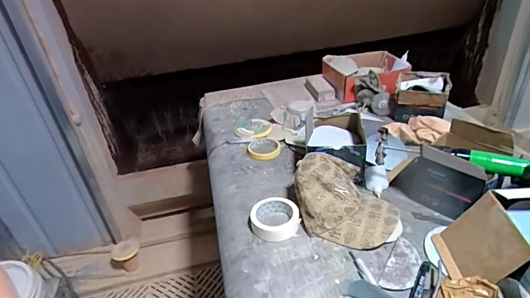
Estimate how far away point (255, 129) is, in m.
1.062
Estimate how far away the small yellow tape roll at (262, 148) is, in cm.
97.0
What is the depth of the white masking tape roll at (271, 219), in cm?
72.1
